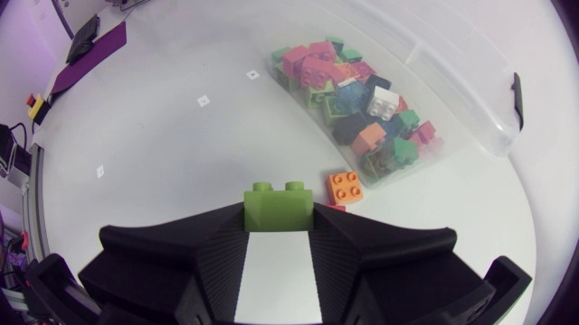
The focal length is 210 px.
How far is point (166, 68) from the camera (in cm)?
31.2
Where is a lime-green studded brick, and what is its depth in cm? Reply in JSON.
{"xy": [278, 205], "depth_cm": 9.0}
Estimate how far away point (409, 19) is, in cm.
33.8
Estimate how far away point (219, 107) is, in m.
0.27
